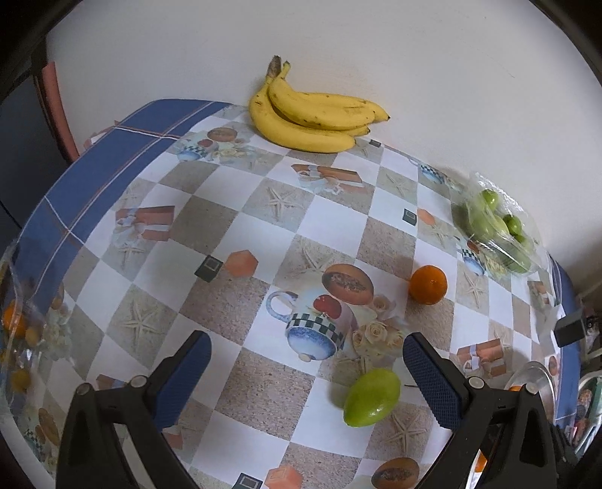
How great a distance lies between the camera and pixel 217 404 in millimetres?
155

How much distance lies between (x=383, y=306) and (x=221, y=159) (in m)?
0.276

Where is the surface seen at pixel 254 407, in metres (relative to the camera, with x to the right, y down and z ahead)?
(-0.042, 0.117, 0.160)

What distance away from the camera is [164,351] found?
0.547 feet

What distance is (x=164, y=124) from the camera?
1.064 ft

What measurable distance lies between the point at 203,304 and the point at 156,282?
0.058m

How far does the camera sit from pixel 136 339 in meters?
0.165

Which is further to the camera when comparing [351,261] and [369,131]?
[369,131]

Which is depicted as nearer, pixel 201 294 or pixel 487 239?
pixel 201 294

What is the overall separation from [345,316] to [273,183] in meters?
0.177

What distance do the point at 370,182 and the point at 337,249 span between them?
129mm

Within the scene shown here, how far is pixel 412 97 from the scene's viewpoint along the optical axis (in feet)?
0.900

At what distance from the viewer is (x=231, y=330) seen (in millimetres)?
188

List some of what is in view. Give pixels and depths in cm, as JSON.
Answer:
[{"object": "single orange", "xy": [428, 284], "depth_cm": 20.1}, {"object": "loose green fruit", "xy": [372, 397], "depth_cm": 14.5}]

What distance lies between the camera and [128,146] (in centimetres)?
28.8

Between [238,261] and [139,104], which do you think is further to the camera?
[139,104]

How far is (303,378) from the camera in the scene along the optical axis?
0.582ft

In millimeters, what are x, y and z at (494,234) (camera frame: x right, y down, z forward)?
(269, -43, 244)
